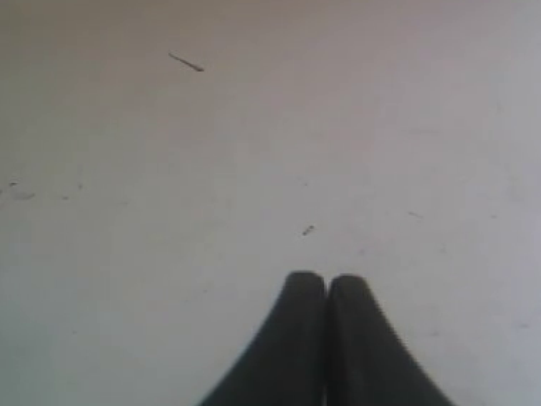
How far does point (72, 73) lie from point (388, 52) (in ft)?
0.665

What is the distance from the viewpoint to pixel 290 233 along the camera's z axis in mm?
327

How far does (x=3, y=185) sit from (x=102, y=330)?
4.61 inches

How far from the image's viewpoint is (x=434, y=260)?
12.17 inches

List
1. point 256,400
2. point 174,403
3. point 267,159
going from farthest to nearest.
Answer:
point 267,159 > point 174,403 > point 256,400

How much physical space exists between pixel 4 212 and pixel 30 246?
0.031 m

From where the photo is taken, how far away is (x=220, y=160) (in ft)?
1.212

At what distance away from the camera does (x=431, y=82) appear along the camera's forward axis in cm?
41.5

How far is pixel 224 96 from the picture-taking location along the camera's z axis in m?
0.418

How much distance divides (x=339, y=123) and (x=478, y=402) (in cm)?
17.7

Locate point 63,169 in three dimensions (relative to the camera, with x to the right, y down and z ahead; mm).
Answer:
(-106, -18, 374)

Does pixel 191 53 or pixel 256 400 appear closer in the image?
pixel 256 400

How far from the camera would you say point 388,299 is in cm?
29.7

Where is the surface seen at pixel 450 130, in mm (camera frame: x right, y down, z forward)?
(98, -39, 377)

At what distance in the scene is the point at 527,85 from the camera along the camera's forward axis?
40.5 centimetres

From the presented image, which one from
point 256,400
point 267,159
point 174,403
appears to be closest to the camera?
point 256,400

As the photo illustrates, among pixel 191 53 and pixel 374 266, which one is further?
pixel 191 53

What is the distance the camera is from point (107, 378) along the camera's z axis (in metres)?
0.276

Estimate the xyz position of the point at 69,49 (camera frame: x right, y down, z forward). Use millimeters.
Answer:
(-135, -104, 479)

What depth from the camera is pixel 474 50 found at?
443 millimetres

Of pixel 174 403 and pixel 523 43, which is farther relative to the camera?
pixel 523 43

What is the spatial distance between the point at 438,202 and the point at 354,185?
0.042 metres
